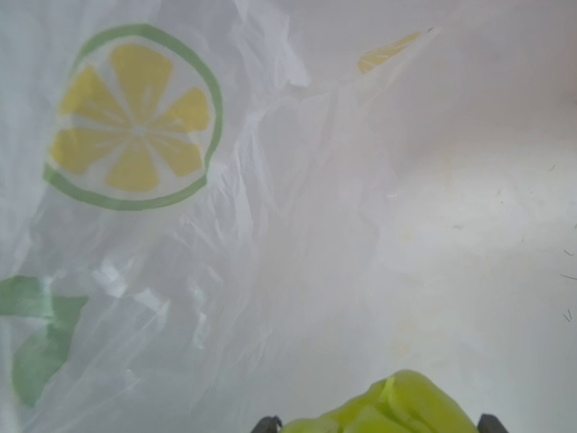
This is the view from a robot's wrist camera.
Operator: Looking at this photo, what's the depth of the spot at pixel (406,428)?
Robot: Its depth is about 0.06 m.
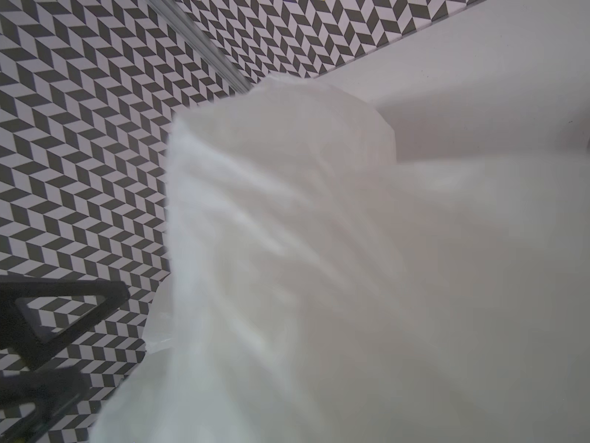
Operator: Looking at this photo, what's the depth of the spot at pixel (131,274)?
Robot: Its depth is about 0.60 m.
